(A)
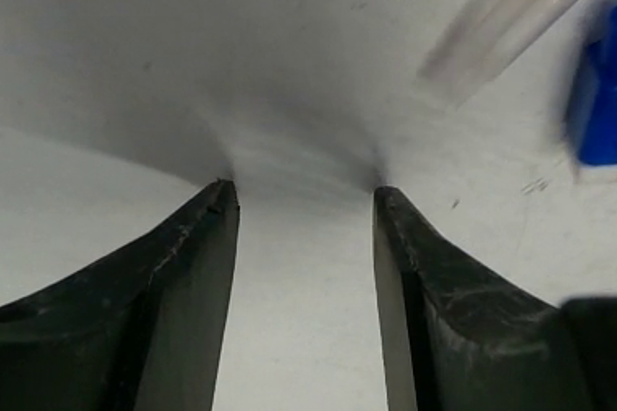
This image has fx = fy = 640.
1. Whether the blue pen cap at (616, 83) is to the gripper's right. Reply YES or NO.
YES
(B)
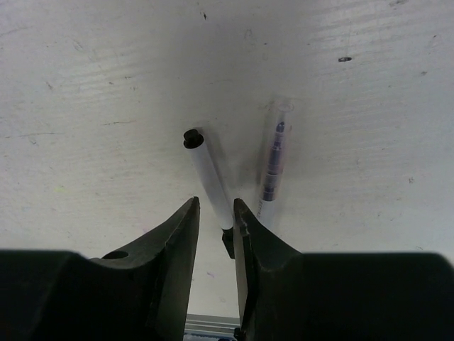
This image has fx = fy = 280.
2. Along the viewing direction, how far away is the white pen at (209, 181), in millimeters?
150
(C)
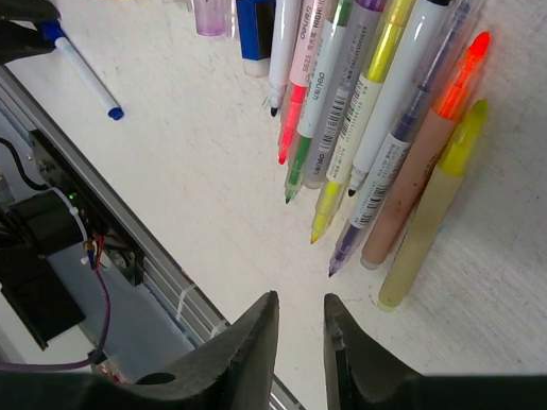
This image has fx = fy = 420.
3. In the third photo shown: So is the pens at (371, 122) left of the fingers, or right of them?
right
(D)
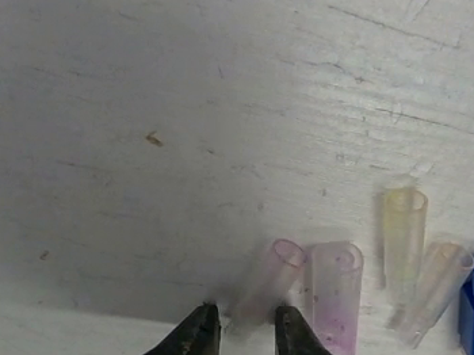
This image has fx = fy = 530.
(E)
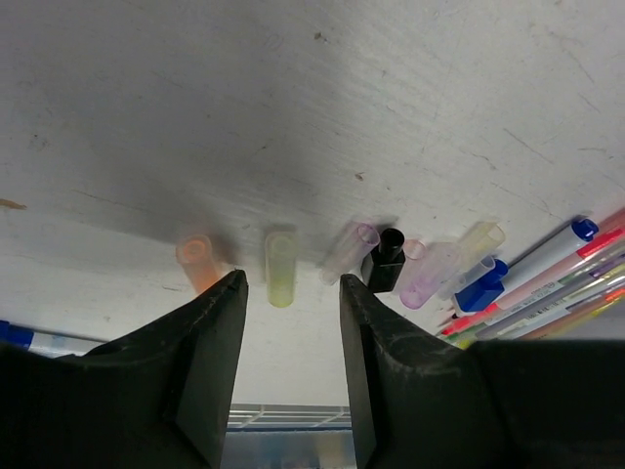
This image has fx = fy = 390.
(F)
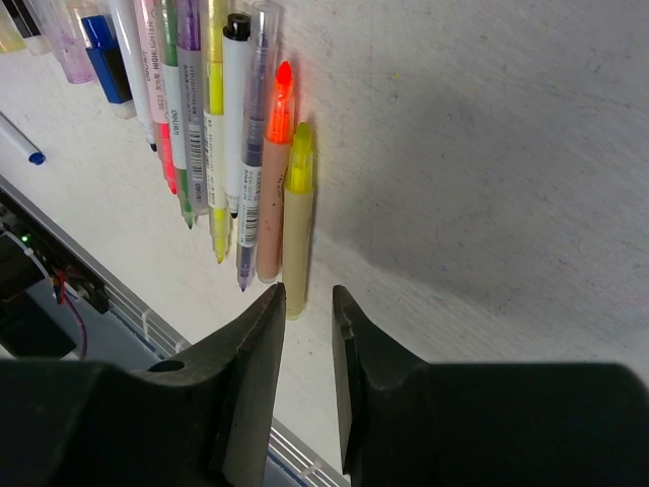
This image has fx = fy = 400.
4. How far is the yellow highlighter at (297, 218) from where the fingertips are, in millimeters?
29
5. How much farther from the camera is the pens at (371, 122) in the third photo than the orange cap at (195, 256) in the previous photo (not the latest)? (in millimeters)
22
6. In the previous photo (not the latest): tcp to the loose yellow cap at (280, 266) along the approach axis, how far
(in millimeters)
8
